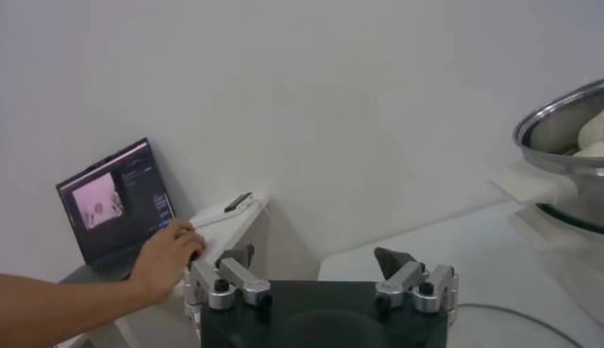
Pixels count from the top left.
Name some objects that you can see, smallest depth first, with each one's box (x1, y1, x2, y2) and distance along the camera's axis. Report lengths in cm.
- silver metal pot: [513, 79, 604, 233], 39.7 cm
- black laptop: [57, 138, 175, 283], 81.1 cm

